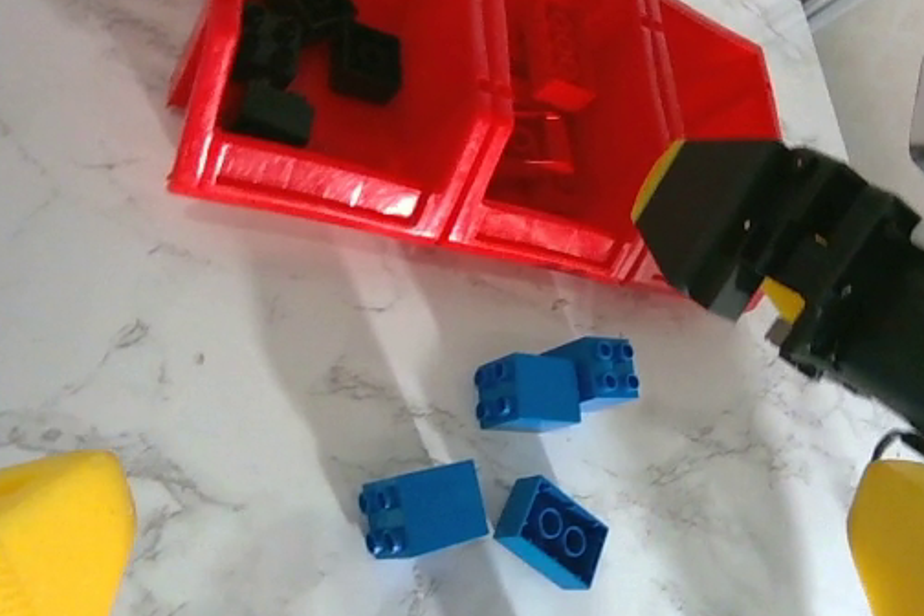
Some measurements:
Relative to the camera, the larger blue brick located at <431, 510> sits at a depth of 28.6 centimetres.
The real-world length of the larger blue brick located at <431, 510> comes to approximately 4.7 centimetres.
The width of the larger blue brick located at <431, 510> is 3.0 centimetres.
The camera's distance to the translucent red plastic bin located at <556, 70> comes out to 39.0 centimetres.
